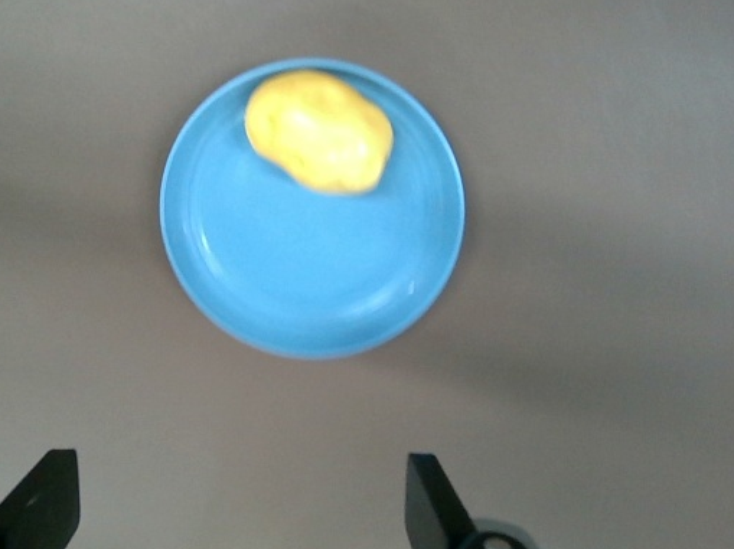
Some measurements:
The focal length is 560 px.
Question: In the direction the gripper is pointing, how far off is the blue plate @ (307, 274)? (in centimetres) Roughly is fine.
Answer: 23

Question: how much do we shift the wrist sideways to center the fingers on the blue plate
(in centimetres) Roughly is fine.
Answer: right by 3

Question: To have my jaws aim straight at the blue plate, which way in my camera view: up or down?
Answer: up

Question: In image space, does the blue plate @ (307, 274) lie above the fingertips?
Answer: yes

